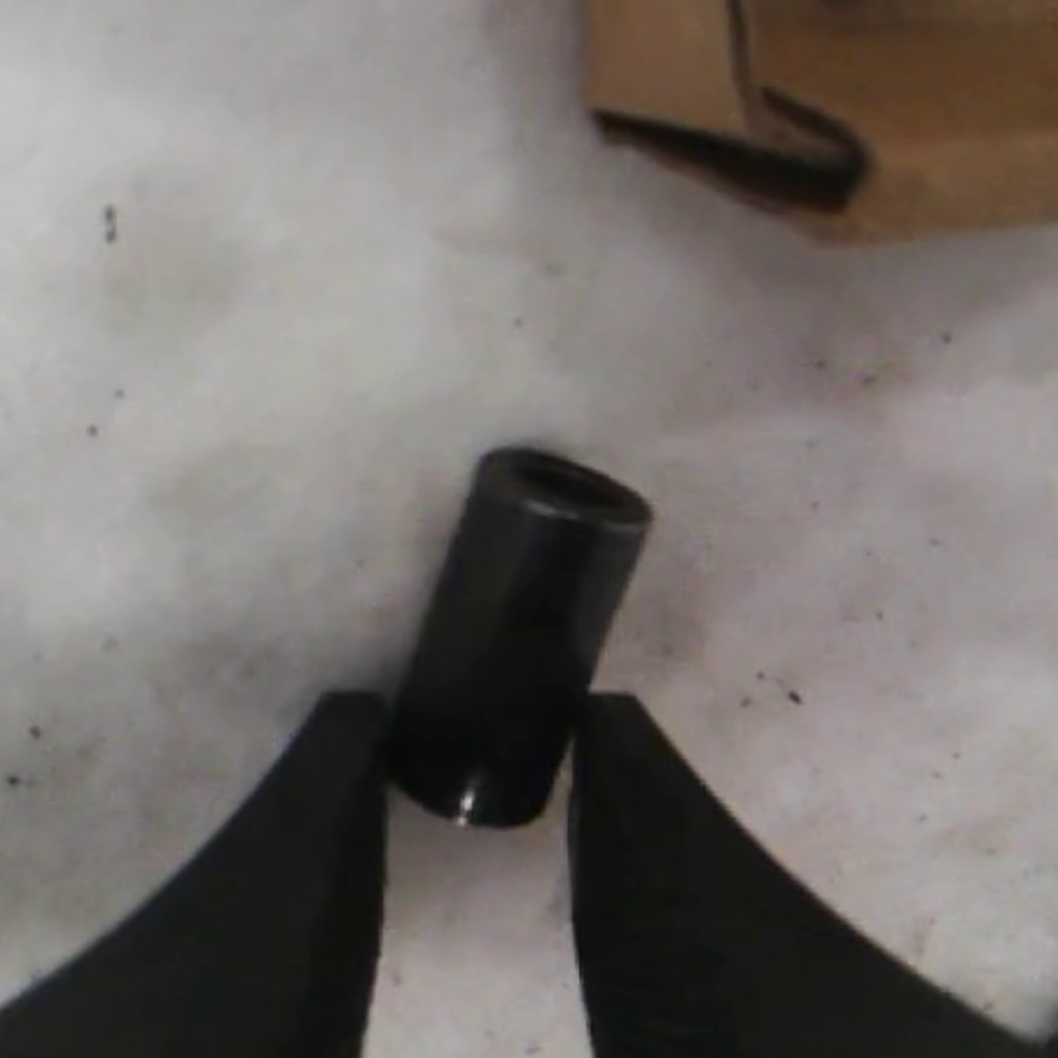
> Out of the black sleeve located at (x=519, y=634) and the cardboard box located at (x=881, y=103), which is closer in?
cardboard box
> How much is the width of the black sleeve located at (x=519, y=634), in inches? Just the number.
0.7
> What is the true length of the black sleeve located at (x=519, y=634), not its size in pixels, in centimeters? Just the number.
3.7
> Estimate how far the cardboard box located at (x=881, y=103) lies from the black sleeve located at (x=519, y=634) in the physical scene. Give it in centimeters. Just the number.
5.4
